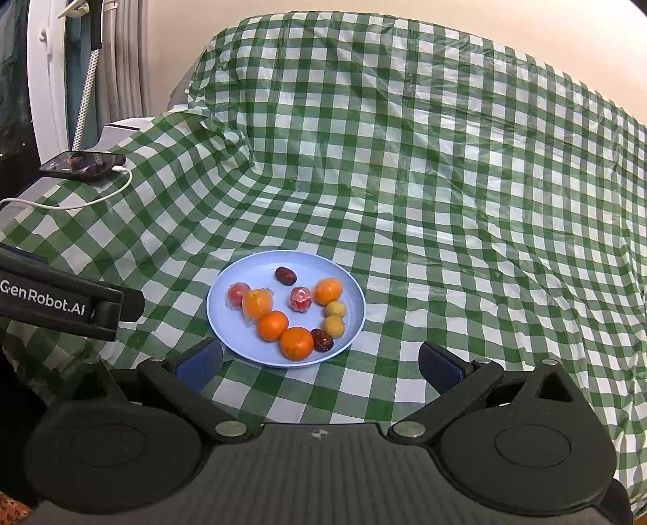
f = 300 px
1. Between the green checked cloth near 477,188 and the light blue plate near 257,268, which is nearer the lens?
the light blue plate
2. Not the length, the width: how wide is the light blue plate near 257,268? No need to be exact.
around 20 cm
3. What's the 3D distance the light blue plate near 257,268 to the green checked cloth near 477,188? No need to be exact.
around 50 cm
